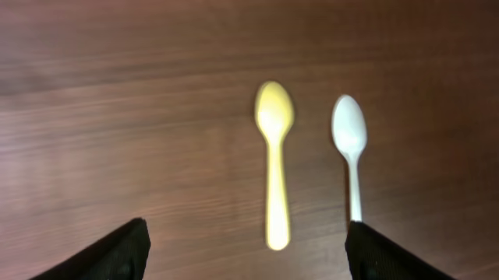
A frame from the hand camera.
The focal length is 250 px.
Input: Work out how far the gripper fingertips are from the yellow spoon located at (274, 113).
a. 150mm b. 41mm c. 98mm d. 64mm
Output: a
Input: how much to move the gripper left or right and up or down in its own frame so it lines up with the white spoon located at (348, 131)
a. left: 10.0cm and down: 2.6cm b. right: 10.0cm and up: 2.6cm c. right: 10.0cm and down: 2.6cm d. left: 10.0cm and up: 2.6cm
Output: c
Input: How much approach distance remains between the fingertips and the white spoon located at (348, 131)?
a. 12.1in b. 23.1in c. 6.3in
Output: c
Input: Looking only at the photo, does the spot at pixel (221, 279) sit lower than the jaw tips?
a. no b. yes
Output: b
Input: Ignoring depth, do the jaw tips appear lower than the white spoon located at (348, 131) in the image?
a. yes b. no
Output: a
